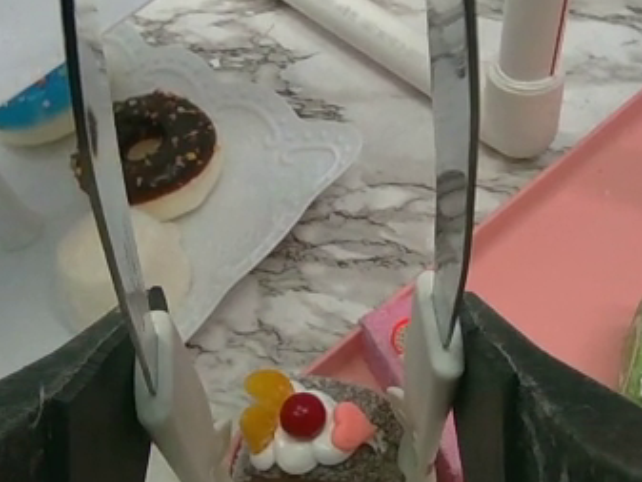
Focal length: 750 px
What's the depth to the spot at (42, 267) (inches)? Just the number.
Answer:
13.6
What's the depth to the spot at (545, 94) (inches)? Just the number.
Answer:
12.1
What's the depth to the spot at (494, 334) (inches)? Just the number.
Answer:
4.5
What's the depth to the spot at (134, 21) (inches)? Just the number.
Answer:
17.9
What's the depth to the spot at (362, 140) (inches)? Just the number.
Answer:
14.5
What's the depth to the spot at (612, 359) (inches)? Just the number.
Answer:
11.0
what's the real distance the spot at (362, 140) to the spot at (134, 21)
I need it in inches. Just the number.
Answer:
7.1
